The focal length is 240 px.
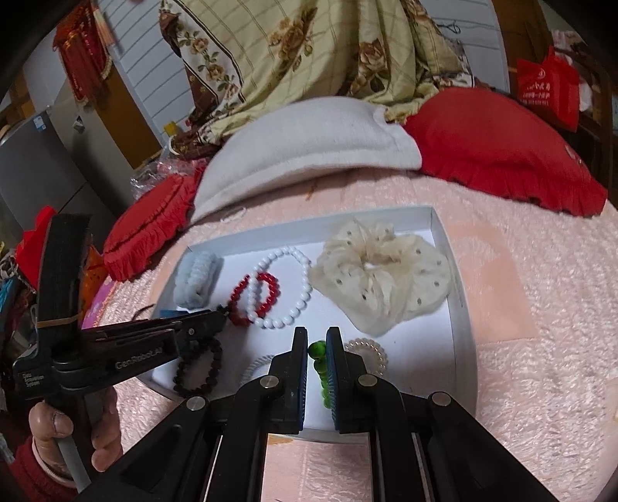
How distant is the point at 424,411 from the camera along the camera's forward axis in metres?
0.064

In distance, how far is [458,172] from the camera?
26.0 centimetres

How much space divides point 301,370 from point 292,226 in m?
0.207

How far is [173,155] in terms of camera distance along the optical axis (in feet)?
2.501

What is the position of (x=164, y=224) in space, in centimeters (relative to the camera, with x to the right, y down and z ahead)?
(-27.1, -9.3, 37.3)

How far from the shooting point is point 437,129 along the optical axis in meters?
0.284

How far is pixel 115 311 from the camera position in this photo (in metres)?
0.366

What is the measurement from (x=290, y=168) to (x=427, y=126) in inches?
9.47

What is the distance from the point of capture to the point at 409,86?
1.891ft

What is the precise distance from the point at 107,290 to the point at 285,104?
752 mm

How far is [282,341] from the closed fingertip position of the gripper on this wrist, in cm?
8.9

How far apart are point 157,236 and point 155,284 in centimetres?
9.2

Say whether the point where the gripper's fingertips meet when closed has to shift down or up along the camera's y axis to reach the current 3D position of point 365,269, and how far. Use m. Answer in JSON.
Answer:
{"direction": "up", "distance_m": 0.040}

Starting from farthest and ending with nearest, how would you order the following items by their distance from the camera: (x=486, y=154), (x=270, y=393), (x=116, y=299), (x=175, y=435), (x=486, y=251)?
(x=116, y=299), (x=486, y=154), (x=486, y=251), (x=270, y=393), (x=175, y=435)

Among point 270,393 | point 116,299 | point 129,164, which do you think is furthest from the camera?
point 129,164

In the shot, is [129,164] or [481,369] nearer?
[481,369]

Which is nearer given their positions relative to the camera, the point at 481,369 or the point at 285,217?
the point at 481,369

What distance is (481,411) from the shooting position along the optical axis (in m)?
0.117

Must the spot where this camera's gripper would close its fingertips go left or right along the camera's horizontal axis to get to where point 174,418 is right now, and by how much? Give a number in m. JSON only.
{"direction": "left", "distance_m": 0.045}

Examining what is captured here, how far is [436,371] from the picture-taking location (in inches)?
5.92

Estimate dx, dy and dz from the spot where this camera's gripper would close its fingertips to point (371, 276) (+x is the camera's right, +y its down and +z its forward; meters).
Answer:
(0.045, -0.035, 0.049)

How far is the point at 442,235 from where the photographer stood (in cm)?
19.5

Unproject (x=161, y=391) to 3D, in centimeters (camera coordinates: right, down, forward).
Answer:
(-17.0, 13.4, 20.7)

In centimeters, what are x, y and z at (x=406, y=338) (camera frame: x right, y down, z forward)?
(7.6, 5.1, 17.6)

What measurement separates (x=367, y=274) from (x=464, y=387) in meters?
0.113

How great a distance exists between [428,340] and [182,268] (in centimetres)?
29.3

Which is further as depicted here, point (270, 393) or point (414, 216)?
point (414, 216)
